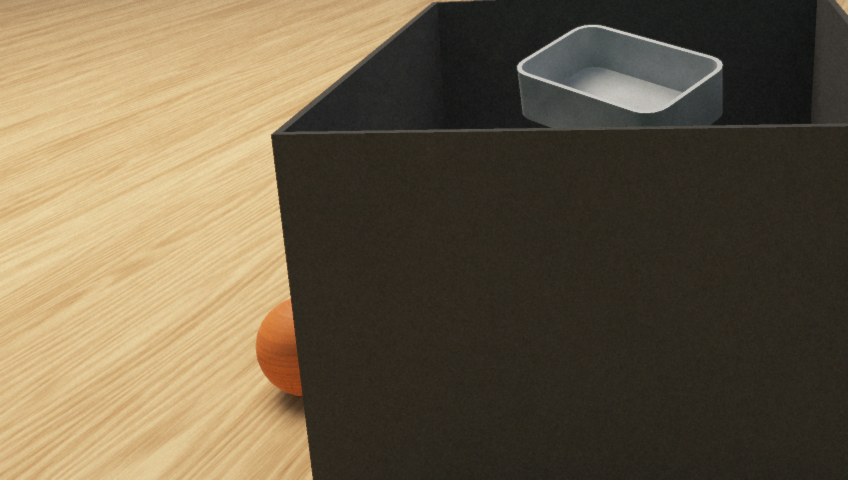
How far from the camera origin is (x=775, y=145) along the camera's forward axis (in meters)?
0.491

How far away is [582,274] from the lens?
1.741 feet

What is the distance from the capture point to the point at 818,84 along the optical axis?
828 millimetres

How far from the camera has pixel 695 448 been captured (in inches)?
21.71

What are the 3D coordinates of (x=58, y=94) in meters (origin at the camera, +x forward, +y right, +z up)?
(1.747, -0.572, 0.228)

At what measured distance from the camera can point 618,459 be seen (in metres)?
0.562

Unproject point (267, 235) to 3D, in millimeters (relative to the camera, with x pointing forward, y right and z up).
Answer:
(1061, -149, 4)

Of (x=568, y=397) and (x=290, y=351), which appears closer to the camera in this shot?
(x=568, y=397)

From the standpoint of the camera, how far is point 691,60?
0.737m

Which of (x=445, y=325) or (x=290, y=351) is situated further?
(x=290, y=351)

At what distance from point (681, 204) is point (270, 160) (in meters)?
0.854

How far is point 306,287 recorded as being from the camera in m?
0.564

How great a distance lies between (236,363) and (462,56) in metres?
0.309

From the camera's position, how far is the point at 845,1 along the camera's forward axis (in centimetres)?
203.2

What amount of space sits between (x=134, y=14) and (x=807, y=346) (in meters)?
2.237

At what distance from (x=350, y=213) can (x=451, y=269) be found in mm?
56

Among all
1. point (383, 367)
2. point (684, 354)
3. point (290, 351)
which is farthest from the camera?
point (290, 351)

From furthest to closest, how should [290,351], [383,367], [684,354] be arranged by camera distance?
[290,351] > [383,367] > [684,354]

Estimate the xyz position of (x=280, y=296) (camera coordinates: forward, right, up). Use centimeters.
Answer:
(91.8, -11.8, -4.6)

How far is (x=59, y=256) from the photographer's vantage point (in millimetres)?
1046

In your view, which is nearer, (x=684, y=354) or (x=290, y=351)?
(x=684, y=354)

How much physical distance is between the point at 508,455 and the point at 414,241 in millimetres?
124

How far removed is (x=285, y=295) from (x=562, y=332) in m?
0.417
